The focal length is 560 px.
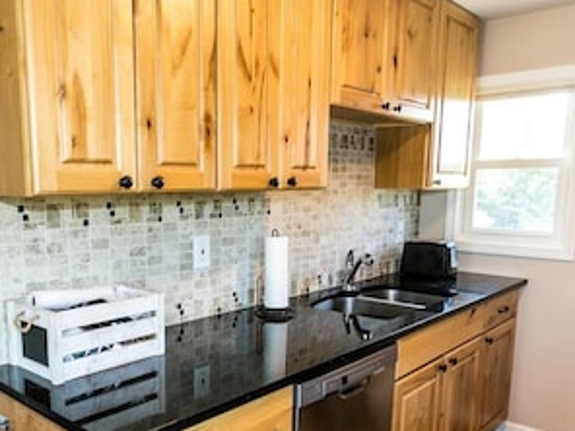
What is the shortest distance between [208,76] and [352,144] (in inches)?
56.7

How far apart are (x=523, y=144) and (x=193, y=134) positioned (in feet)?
7.66

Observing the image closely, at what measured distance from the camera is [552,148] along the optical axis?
3.31m

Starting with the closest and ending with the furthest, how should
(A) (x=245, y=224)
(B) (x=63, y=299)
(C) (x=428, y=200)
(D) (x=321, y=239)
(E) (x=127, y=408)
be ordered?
(E) (x=127, y=408) → (B) (x=63, y=299) → (A) (x=245, y=224) → (D) (x=321, y=239) → (C) (x=428, y=200)

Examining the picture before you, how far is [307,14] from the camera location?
2.12 metres

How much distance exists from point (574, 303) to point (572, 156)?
0.78 meters

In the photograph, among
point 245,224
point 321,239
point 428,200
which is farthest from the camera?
point 428,200

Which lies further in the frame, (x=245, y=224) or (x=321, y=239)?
(x=321, y=239)

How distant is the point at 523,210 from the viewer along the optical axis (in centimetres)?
340

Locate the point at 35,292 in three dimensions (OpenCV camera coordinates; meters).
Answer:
(-0.77, 0.23, 1.59)

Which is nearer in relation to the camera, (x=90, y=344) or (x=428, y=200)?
(x=90, y=344)

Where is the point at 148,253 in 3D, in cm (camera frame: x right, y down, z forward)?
(-51, 14, 196)

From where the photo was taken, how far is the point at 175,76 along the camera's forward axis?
1.63 metres

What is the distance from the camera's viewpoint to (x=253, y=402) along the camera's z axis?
1.47 meters

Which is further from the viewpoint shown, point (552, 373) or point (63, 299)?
point (552, 373)

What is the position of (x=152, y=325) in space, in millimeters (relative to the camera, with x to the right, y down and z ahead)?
(-423, 342, 1658)

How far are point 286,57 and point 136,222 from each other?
0.78 metres

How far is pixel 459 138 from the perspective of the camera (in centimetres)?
328

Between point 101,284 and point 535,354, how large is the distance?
2.59m

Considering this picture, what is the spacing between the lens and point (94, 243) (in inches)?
69.9

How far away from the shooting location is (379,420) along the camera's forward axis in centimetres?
201

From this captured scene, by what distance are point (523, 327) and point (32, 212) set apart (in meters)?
2.82

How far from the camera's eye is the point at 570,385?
3212 mm
